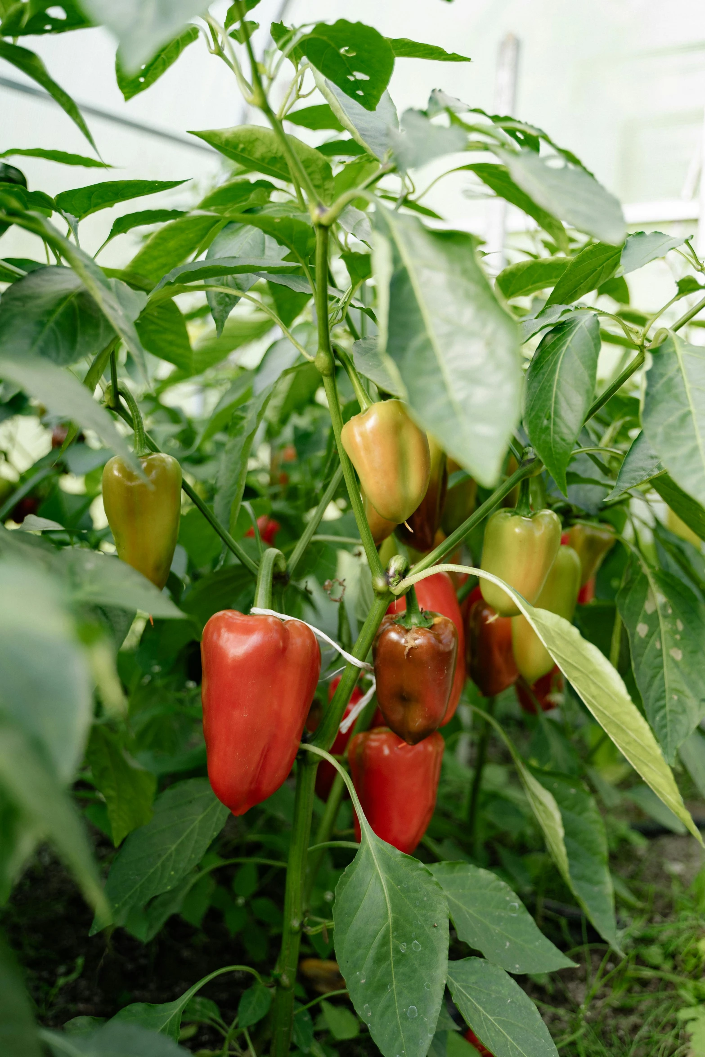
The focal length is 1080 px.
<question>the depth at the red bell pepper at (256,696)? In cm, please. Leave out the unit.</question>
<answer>52.2</answer>
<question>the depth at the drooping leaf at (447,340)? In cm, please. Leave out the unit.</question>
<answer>38.8</answer>
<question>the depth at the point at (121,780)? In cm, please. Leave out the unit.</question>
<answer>55.6</answer>
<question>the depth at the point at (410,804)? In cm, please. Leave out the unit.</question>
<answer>62.8</answer>
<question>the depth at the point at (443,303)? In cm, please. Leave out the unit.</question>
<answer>39.4</answer>
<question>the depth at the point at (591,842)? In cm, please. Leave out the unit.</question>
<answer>68.8</answer>
